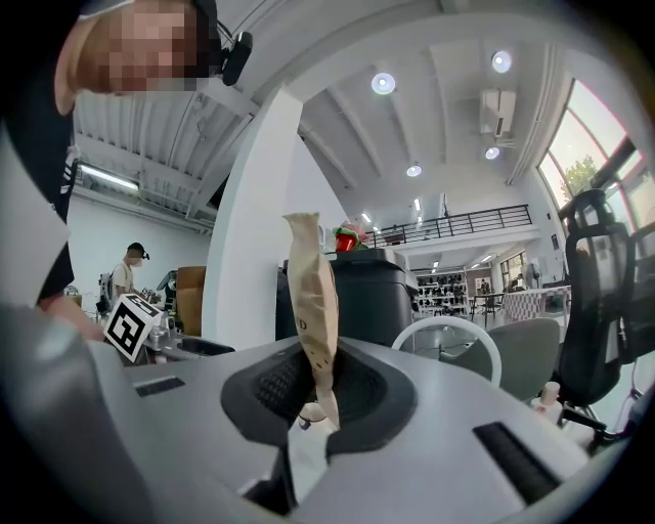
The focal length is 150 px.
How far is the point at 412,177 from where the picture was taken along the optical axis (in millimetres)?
4837

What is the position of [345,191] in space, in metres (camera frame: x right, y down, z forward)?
(0.867, -2.944, 6.413)

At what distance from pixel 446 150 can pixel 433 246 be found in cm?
329.8

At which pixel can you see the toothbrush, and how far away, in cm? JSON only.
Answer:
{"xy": [310, 306], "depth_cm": 7.8}

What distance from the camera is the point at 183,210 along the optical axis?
2762mm

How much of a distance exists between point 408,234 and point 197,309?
6160mm

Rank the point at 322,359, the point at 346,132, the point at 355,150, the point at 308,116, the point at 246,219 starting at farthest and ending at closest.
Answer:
1. the point at 355,150
2. the point at 346,132
3. the point at 308,116
4. the point at 246,219
5. the point at 322,359

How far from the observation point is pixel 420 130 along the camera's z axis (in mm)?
3425

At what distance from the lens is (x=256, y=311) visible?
1.766 feet

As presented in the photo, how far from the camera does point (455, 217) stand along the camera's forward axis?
167.08 inches

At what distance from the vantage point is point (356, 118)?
3.48 m

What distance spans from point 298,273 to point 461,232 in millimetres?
6188

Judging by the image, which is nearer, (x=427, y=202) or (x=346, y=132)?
(x=346, y=132)

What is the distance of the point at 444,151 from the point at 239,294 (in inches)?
262.33

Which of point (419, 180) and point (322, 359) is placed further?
point (419, 180)

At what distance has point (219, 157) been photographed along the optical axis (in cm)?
149.2

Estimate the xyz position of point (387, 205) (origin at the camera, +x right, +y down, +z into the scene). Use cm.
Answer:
(242.7, -212.8, 566.7)

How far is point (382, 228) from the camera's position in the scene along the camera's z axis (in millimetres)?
6165
